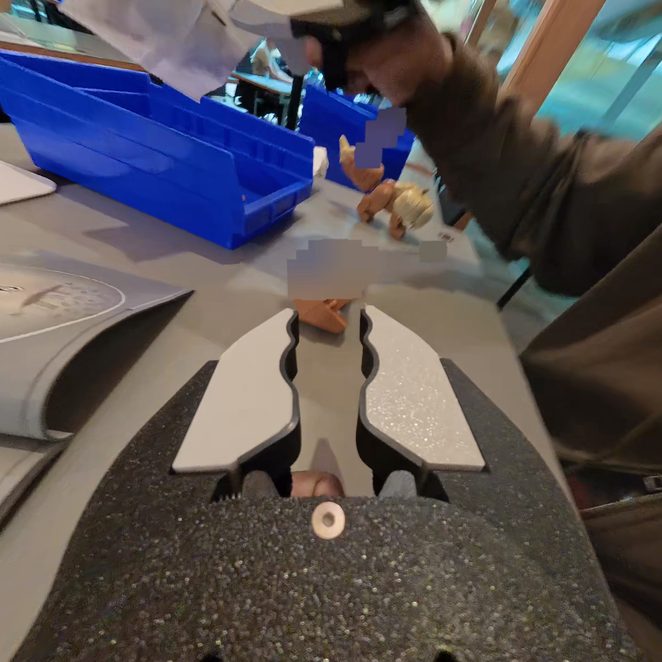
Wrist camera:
the spot at (409, 480) camera depth (metres) ... 0.059
the spot at (381, 346) distance to camera (metres) ... 0.100
distance camera to the spot at (487, 8) (metres) ... 4.079
the spot at (486, 72) distance to camera (metres) ... 0.262
the spot at (647, 28) camera range (metres) ... 3.012
